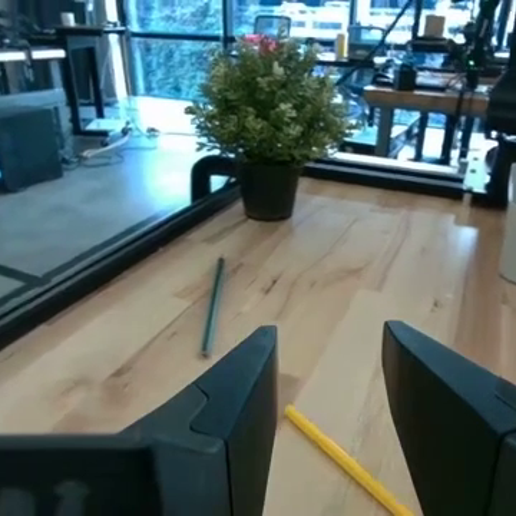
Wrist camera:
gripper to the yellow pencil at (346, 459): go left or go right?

My answer: right.

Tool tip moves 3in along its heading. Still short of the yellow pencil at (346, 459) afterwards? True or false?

True

